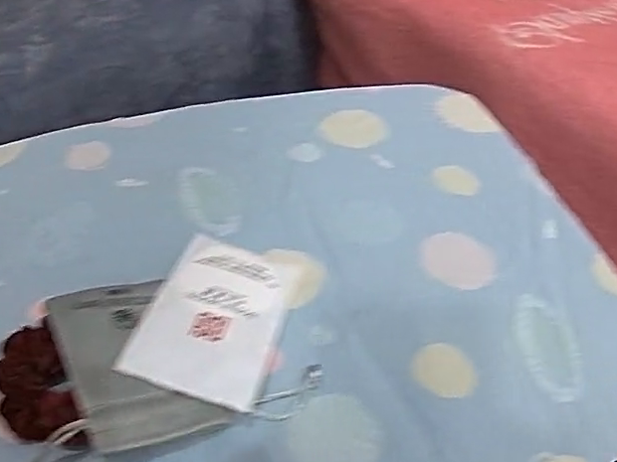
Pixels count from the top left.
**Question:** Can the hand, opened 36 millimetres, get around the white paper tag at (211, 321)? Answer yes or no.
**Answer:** No.

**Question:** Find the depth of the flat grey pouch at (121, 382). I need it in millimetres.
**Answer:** Roughly 267 millimetres from the viewpoint.

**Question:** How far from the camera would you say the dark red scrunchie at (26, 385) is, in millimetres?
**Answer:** Around 260 millimetres.

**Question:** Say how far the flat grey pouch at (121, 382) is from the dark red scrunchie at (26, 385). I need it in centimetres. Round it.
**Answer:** Just about 5 centimetres.

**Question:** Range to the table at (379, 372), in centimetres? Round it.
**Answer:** 32 centimetres or so.

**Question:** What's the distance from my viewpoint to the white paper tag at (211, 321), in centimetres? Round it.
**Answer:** Somewhere near 31 centimetres.

